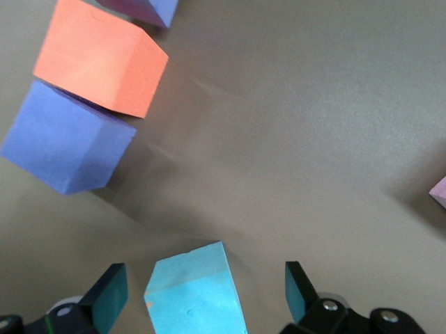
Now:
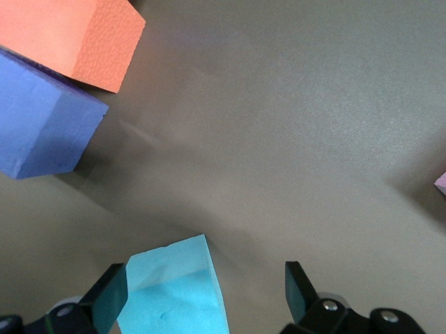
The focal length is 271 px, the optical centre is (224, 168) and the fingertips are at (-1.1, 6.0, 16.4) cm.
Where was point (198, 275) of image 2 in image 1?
[217, 278]
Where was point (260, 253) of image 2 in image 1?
[272, 258]
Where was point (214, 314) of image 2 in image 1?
[233, 311]
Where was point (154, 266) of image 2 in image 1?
[178, 270]
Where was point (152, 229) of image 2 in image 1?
[175, 237]
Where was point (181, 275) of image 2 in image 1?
[202, 277]
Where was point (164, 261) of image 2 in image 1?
[187, 265]
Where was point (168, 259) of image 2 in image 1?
[190, 264]
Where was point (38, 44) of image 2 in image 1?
[85, 84]
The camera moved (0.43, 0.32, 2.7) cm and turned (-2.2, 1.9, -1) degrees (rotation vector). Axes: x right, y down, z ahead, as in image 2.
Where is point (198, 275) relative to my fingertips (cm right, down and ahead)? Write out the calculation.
Match in image 1: (217, 278)
Lens distortion: small
Without the rotation = (217, 278) rotated by (2.2, -1.9, 1) degrees = (206, 266)
Disparity in y = 266 - 275 = -9 px, too small to triangulate
Depth ≈ 15.9 cm
Right of the camera = (x - centre x) · depth / focal length = (198 - 224) · 15.9 / 271 = -1.5 cm
Down from the camera = (y - centre y) · depth / focal length = (275 - 168) · 15.9 / 271 = 6.3 cm
Offset = (right, down, depth) - fingertips = (-1.5, 6.3, 15.9) - (-1.1, 6.0, 16.4) = (-0.4, 0.3, -0.5) cm
If I closed now, would that point be between the fingertips? yes
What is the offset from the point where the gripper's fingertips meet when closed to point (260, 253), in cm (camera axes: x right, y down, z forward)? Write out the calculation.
Match in image 1: (272, 258)
Lens distortion: small
Without the rotation = (272, 258) rotated by (2.2, -1.9, 1) degrees = (261, 247)
Disparity in y = 247 - 253 = -6 px, too small to triangulate
Depth ≈ 21.3 cm
Right of the camera = (x - centre x) · depth / focal length = (260 - 224) · 21.3 / 271 = 2.8 cm
Down from the camera = (y - centre y) · depth / focal length = (253 - 168) · 21.3 / 271 = 6.7 cm
Offset = (right, down, depth) - fingertips = (2.8, 6.7, 21.3) - (-1.1, 6.0, 16.4) = (3.9, 0.7, 4.9) cm
If I closed now, would that point be between the fingertips? no
